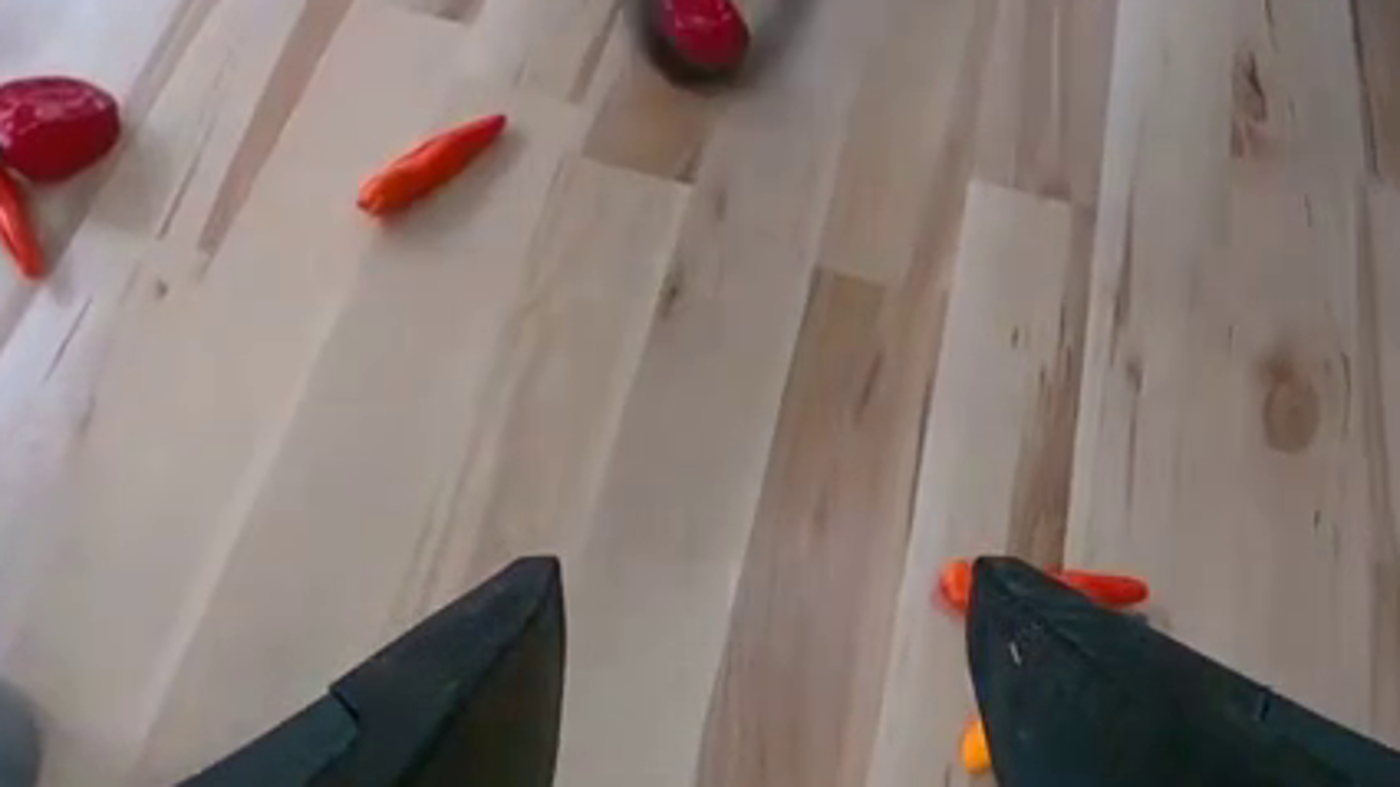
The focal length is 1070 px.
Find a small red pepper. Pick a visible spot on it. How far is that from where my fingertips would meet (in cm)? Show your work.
Where the fingertips would meet: at (781, 615), depth ≈ 11.0 cm
Small red pepper: at (51, 116), depth ≈ 31.9 cm
Ahead = object depth - fingertip depth = 31.9 - 11.0 = 20.9 cm
Right of the fingertips ≈ -20.0 cm
Down from the fingertips ≈ -11.3 cm
Total distance = √(ahead² + right² + down²) = √(20.9² + (-20.0)² + (-11.3)²) = 31.1 cm
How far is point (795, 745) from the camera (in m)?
0.28
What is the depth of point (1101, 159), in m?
0.36
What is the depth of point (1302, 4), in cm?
40.4
